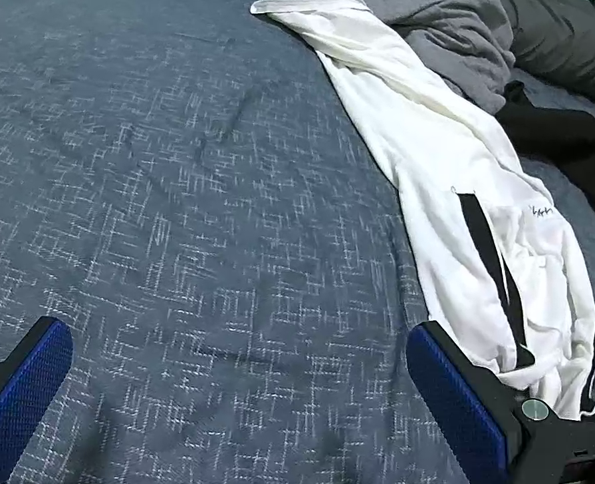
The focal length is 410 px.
Prompt: Can you tell how far the surface at (453,69) is from the camera? Round it. Answer in a sentence.
Response: The scene depth at the surface at (453,69) is 18 in.

Prompt: Please report how much more distance separates the camera from the surface at (563,179) than from the surface at (57,253). Round it. Answer in a sentence.
Response: The surface at (563,179) is farther from the camera than the surface at (57,253) by 11 in.

Prompt: Depth estimate for the surface at (405,295), please. Round it. Answer in a sentence.
Response: The range from the camera to the surface at (405,295) is 10 in.

Prompt: Give me the range from the camera to the surface at (171,435). Round it. Answer in a sentence.
Response: The surface at (171,435) sits 6 in from the camera.

Prompt: What's the additional depth of the surface at (348,82) compared with the surface at (48,95)? Round it. Answer in a sentence.
Response: The extra depth of the surface at (348,82) over the surface at (48,95) is 6 in.

Prompt: So how far is the surface at (453,69) from the surface at (171,435)? Round it. Answer in a sentence.
Response: Measured point to point, the surface at (453,69) and the surface at (171,435) are 20 in apart.

Prompt: The surface at (57,253) from the surface at (563,179), distance? Round it. Answer in a sentence.
Response: The direct distance between the surface at (57,253) and the surface at (563,179) works out to 23 in.

